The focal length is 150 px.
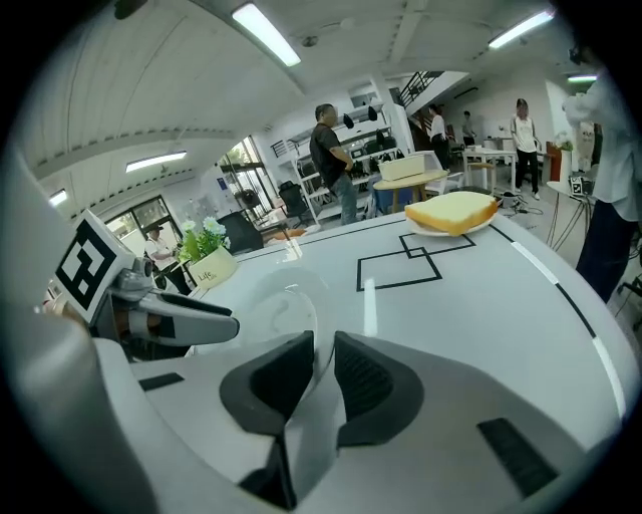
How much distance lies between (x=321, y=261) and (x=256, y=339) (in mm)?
158

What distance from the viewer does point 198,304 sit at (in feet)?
0.511

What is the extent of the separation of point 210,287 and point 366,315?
410 mm

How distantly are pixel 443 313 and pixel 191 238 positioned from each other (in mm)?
501

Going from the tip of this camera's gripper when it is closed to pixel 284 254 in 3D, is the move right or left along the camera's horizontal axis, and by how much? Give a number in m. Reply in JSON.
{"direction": "left", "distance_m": 0.087}

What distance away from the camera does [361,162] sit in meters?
2.388

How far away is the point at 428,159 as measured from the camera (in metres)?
1.282

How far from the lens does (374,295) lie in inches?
6.18

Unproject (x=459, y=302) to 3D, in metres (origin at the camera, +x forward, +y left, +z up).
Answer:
(0.107, -0.123, -0.040)

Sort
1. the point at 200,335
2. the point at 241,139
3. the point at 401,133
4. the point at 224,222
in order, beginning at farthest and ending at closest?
the point at 241,139
the point at 401,133
the point at 224,222
the point at 200,335

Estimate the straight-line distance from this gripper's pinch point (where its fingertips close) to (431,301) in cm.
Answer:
11.0

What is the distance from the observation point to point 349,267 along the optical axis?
0.216 metres

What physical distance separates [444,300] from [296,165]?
324.3 centimetres

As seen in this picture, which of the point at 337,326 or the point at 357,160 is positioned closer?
the point at 337,326

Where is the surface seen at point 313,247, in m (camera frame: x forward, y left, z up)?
(0.321, 0.023, 0.024)

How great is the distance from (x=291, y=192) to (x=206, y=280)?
11.020ft

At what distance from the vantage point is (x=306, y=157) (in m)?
2.675

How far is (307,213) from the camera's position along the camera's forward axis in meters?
3.600

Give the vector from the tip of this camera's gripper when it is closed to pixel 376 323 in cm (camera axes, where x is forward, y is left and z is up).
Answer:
(2.2, -5.5, -0.7)

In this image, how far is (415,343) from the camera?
9.9 cm

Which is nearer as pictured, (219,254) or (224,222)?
(219,254)

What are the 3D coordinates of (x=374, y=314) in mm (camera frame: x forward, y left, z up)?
(138, -49, -54)

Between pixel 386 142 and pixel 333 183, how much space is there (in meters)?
1.791

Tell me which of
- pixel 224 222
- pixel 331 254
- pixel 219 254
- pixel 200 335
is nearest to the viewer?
pixel 200 335

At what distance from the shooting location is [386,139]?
216.4cm

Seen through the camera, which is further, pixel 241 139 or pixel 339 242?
pixel 241 139

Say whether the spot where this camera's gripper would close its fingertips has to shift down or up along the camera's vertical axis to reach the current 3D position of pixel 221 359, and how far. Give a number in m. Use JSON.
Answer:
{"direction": "down", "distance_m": 0.072}
